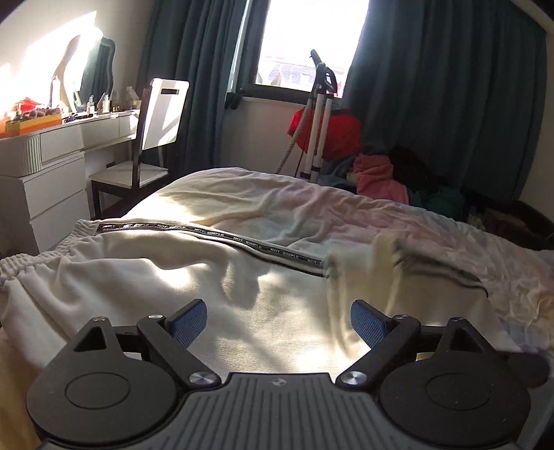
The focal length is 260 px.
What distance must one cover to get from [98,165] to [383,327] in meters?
1.84

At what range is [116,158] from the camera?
1557 mm

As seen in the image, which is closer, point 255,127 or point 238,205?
point 238,205

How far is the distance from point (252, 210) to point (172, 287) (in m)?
0.27

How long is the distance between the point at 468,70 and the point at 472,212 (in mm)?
1001

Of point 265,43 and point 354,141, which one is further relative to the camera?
point 265,43

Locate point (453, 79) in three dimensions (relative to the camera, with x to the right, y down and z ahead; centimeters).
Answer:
(117.5, -108.1, 119.3)

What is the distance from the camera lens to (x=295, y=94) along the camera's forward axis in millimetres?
1542

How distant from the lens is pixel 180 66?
56.48 inches

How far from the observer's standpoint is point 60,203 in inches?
31.51

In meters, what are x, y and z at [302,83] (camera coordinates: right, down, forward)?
(0.165, -1.081, 1.547)

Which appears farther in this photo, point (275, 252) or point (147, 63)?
point (147, 63)

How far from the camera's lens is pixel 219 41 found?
1.31m

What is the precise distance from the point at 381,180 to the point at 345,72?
0.81 meters

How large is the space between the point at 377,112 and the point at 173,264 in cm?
154.0

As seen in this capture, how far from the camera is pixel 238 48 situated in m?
1.40

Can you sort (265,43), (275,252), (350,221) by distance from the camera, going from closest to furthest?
1. (275,252)
2. (350,221)
3. (265,43)

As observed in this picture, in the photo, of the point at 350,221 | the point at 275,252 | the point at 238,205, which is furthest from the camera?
the point at 350,221

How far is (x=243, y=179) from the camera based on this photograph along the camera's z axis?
576 mm

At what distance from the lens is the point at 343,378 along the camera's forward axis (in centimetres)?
6.0

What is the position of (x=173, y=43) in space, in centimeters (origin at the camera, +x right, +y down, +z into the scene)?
(-74.5, -140.5, 133.5)

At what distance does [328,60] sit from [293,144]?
82.0cm

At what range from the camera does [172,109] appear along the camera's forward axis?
3.731ft
